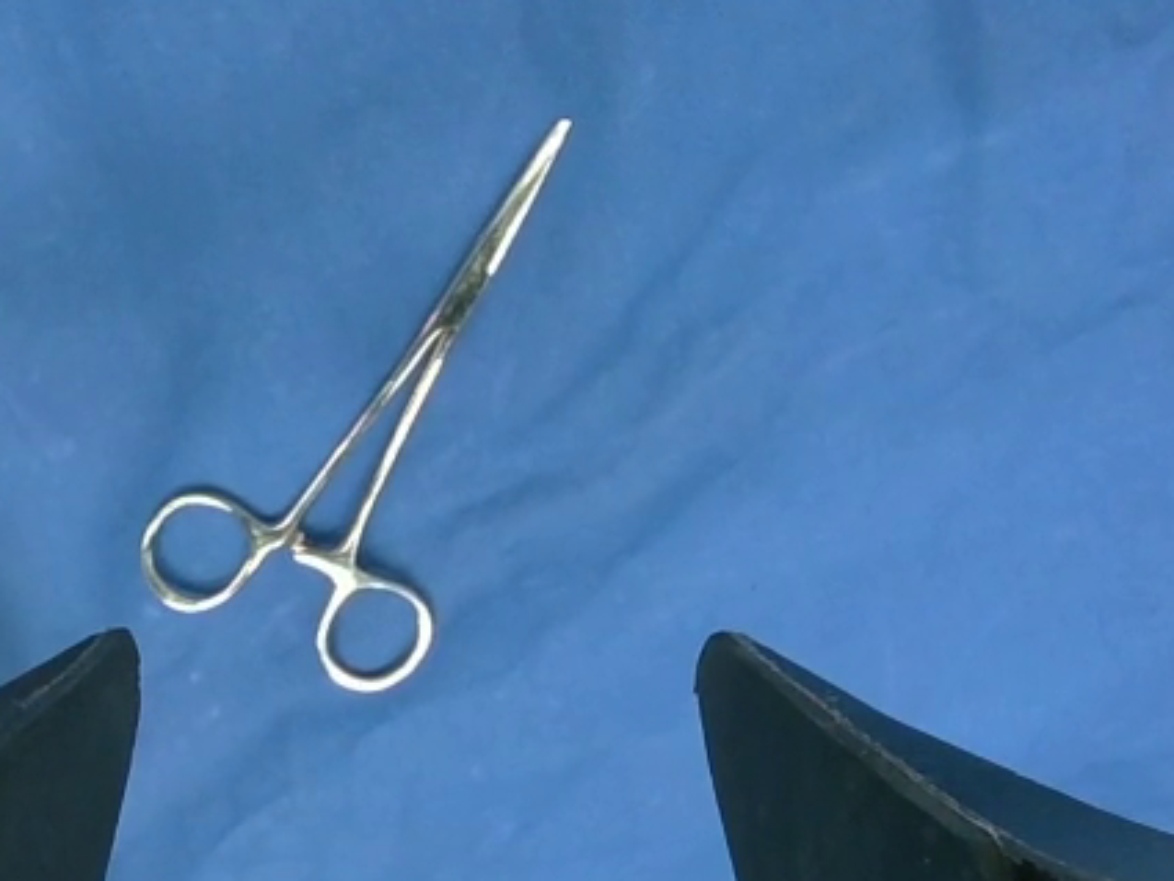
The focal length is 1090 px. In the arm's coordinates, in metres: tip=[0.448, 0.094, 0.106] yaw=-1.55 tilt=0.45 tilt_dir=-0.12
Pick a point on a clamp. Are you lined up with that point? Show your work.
Clamp: at (470, 288)
Going straight down, the gripper lands at: (395, 444)
Error right in the picture ≈ 0.016 m
Error up in the picture ≈ 0.033 m
Picture right, in the arm's axes = (cos(yaw), sin(yaw)) = (cos(-1.55), sin(-1.55)) = (0.021, -1.000)
Picture up, in the arm's axes = (-sin(yaw), cos(yaw)) = (1.000, 0.021)
Move = error right × picture right + error up × picture up = 0.016 × (0.021, -1.000) + 0.033 × (1.000, 0.021) = (0.033, -0.015) m
Goal = tip + move = (0.448, 0.094) + (0.033, -0.015) = (0.481, 0.079) m
Length of the move = √(0.033² + (-0.015)²) = 0.036 m
Lined up (within 0.02 m)? 0.036 ≥ 0.02, so no
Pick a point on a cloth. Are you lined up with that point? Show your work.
Cloth: at (904, 269)
Going straight down, the gripper lands at: (395, 444)
Error right in the picture ≈ 0.103 m
Error up in the picture ≈ 0.036 m
Picture right, in the arm's axes = (cos(yaw), sin(yaw)) = (cos(-1.55), sin(-1.55)) = (0.021, -1.000)
Picture up, in the arm's axes = (-sin(yaw), cos(yaw)) = (1.000, 0.021)
Move = error right × picture right + error up × picture up = 0.103 × (0.021, -1.000) + 0.036 × (1.000, 0.021) = (0.038, -0.102) m
Goal = tip + move = (0.448, 0.094) + (0.038, -0.102) = (0.486, -0.008) m
Length of the move = √(0.038² + (-0.102)²) = 0.109 m
Lined up (within 0.02 m)? 0.109 ≥ 0.02, so no
